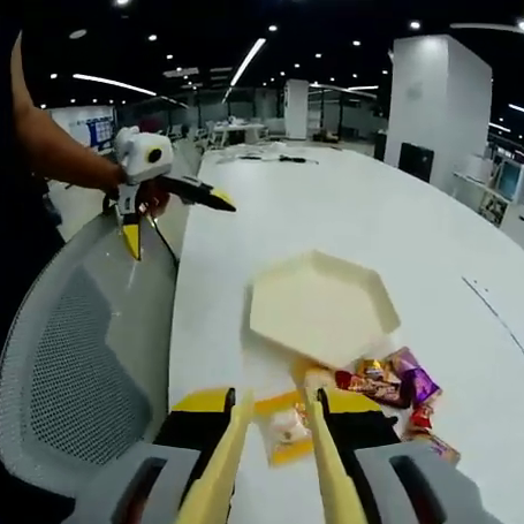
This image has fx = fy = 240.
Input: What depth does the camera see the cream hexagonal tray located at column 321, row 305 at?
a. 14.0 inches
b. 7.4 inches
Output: a.
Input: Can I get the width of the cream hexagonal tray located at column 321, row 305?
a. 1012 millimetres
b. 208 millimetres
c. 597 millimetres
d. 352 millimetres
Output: b.
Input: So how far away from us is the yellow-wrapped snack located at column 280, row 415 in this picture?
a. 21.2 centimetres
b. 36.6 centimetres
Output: a.
